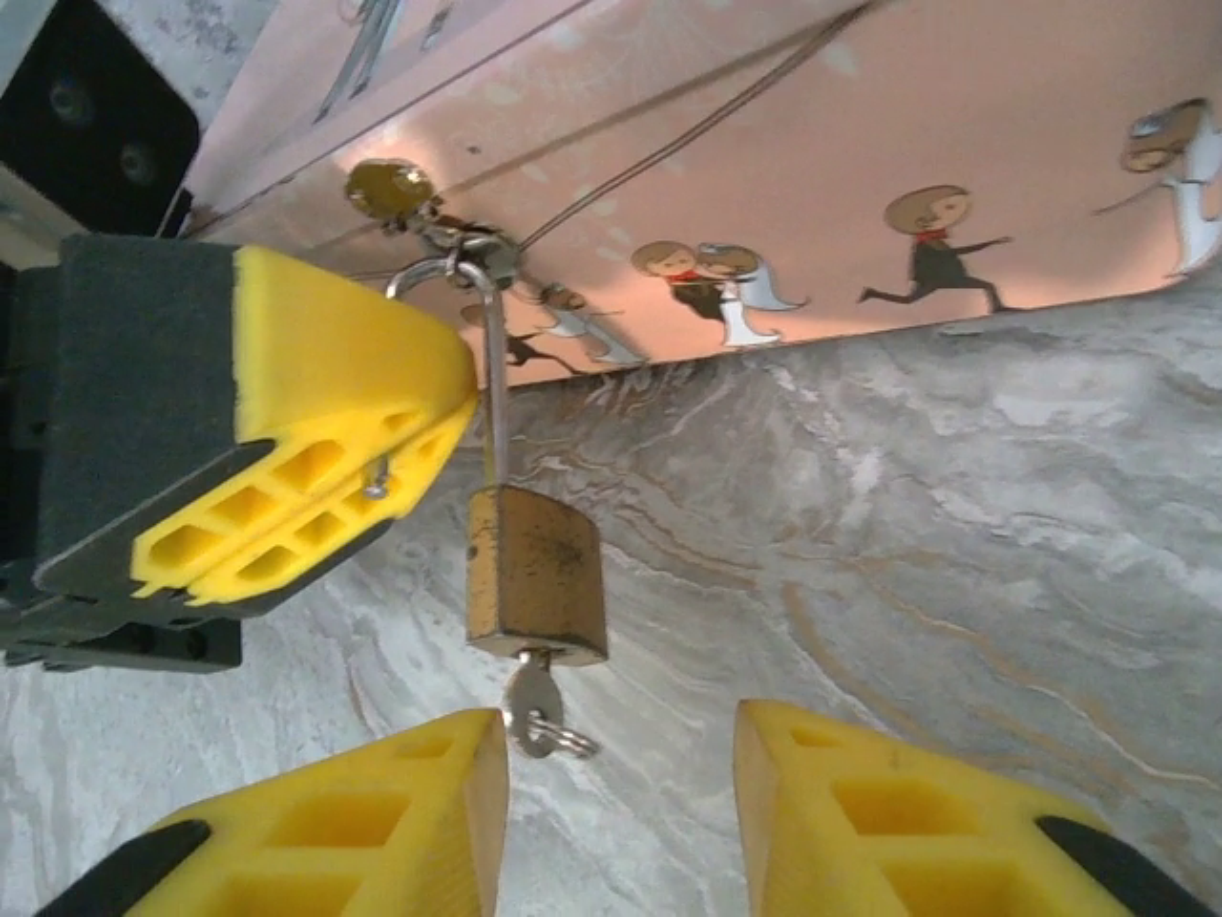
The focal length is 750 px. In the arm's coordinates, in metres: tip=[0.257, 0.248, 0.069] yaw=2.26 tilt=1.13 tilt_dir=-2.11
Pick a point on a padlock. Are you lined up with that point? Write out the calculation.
Padlock: pixel (537, 570)
Where the gripper would land if lowered straight down: (799, 795)
Offset right in the picture ≈ -0.018 m
Offset up in the picture ≈ 0.030 m
Picture right, in the arm's axes = (cos(yaw), sin(yaw)) = (cos(2.26), sin(2.26)) = (-0.636, 0.772)
Picture up, in the arm's axes = (-sin(yaw), cos(yaw)) = (-0.772, -0.636)
Move = offset right × picture right + offset up × picture up = -0.018 × (-0.636, 0.772) + 0.030 × (-0.772, -0.636) = (-0.012, -0.033) m
New position = tip + move = (0.257, 0.248) + (-0.012, -0.033) = (0.245, 0.215) m
Length of the move = √((-0.012)² + (-0.033)²) = 0.035 m
Lined up (within 0.02 m)? 0.035 ≥ 0.02, so no
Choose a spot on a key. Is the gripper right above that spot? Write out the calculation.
Key: pixel (531, 711)
Where the gripper would land if lowered straight down: (799, 795)
Offset right in the picture ≈ -0.024 m
Offset up in the picture ≈ 0.010 m
Picture right, in the arm's axes = (cos(yaw), sin(yaw)) = (cos(2.26), sin(2.26)) = (-0.636, 0.772)
Picture up, in the arm's axes = (-sin(yaw), cos(yaw)) = (-0.772, -0.636)
Move = offset right × picture right + offset up × picture up = -0.024 × (-0.636, 0.772) + 0.010 × (-0.772, -0.636) = (0.008, -0.025) m
New position = tip + move = (0.257, 0.248) + (0.008, -0.025) = (0.265, 0.223) m
Length of the move = √(0.008² + (-0.025)²) = 0.026 m
Lined up (within 0.02 m)? 0.026 ≥ 0.02, so no
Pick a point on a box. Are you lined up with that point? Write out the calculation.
Box: pixel (764, 153)
Where the gripper would land if lowered straight down: (799, 795)
Offset right in the picture ≈ 0.036 m, ignoring height (the point only appears left of the landing spot because of the viewpoint)
Offset up in the picture ≈ 0.079 m
Picture right, in the arm's axes = (cos(yaw), sin(yaw)) = (cos(2.26), sin(2.26)) = (-0.636, 0.772)
Picture up, in the arm's axes = (-sin(yaw), cos(yaw)) = (-0.772, -0.636)
Move = offset right × picture right + offset up × picture up = 0.036 × (-0.636, 0.772) + 0.079 × (-0.772, -0.636) = (-0.084, -0.022) m
New position = tip + move = (0.257, 0.248) + (-0.084, -0.022) = (0.173, 0.226) m
Length of the move = √((-0.084)² + (-0.022)²) = 0.087 m
Lined up (within 0.02 m)? 0.087 ≥ 0.02, so no
